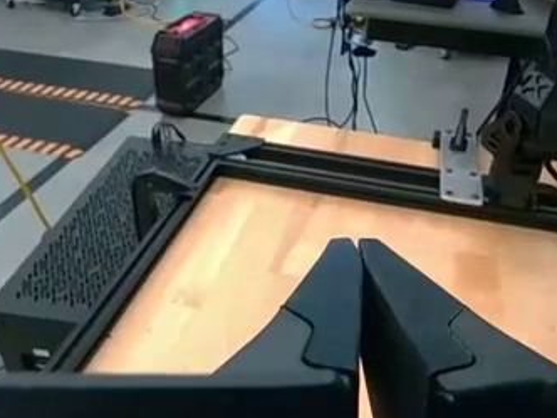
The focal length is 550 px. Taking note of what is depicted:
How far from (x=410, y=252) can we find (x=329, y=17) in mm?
3836

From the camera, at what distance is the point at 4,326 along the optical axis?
90.0 centimetres

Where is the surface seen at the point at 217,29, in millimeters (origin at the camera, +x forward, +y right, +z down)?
(2913, -328, -975)

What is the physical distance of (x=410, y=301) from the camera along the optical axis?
7.8 centimetres

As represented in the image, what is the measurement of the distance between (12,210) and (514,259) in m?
1.968

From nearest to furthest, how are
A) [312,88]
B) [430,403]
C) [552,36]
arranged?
[430,403] < [552,36] < [312,88]

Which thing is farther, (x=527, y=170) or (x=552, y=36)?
(x=527, y=170)

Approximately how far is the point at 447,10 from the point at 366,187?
1.427 feet

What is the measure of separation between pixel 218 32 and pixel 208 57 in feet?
0.622

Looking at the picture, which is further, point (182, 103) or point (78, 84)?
point (78, 84)

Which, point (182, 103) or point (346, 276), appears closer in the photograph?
point (346, 276)

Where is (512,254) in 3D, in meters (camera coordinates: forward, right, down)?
(0.590, 0.259, 0.050)

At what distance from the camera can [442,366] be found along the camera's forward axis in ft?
0.199

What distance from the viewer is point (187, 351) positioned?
0.476m

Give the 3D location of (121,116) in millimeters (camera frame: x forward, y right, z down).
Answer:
(2746, -783, -466)

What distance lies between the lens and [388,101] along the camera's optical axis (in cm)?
290.8

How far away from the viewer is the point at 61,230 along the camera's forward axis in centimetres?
104.6

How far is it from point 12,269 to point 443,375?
1994 millimetres

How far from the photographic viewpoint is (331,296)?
0.080m

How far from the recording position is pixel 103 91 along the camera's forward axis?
298.9 cm

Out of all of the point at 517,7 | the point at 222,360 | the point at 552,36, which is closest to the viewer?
the point at 222,360

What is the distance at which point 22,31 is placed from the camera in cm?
376.8

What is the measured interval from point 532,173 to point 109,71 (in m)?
3.028
